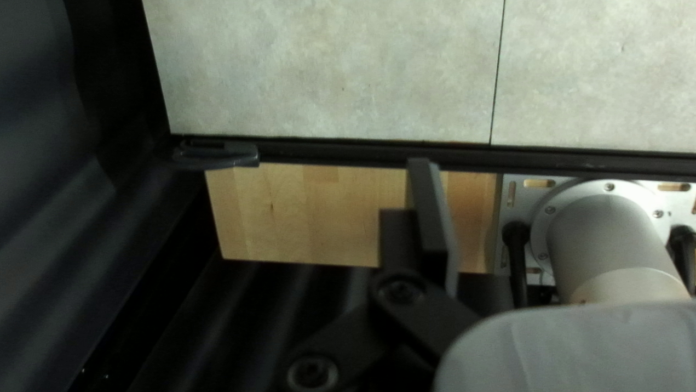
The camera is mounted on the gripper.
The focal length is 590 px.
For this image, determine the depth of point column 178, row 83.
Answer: 53.9 cm.
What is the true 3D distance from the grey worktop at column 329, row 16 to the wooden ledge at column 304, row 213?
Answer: 20.7 cm.
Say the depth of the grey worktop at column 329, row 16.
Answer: 48.6 cm.
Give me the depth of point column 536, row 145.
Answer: 52.3 cm.
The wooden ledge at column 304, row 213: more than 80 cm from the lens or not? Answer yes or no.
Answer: No.
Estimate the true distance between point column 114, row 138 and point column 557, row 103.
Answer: 55.6 cm.
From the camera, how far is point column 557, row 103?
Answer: 50.0 cm.
